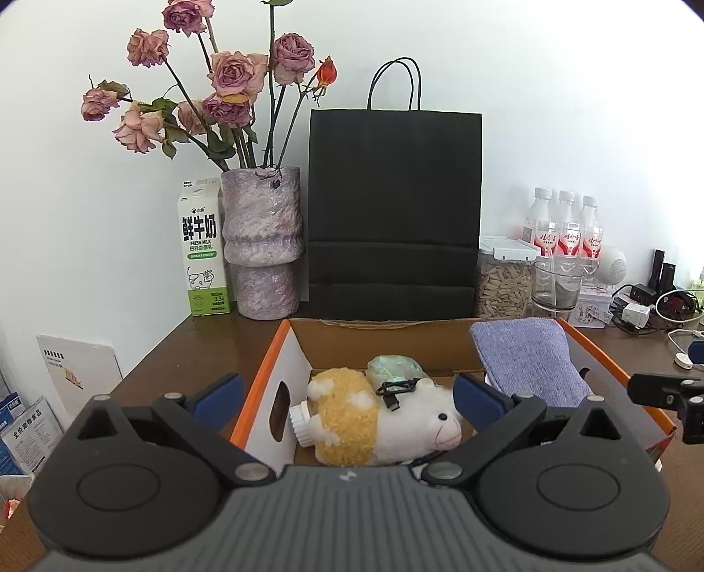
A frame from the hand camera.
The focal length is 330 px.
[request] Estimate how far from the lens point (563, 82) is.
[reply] ~45.5 centimeters
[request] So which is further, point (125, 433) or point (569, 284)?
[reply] point (569, 284)
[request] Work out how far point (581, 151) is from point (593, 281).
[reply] ~27.1 centimeters
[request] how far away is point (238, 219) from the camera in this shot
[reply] ~46.5 centimeters
